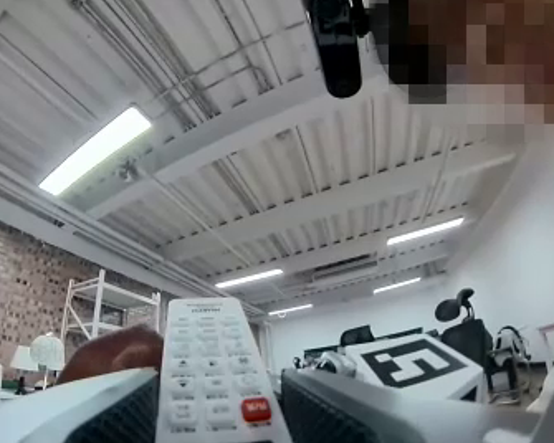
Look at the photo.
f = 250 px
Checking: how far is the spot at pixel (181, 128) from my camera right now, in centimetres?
210.1 centimetres, roughly.

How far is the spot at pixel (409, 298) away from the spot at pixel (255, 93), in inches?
Roughly 207.8 inches.

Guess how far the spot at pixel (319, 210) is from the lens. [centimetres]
The camera is 329.9 centimetres from the spot at pixel (319, 210).

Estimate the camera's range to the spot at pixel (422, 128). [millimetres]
Somewhere near 2734 millimetres.

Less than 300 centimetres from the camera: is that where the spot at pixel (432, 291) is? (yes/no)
No.

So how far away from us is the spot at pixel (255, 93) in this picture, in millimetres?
Its depth is about 2034 millimetres.

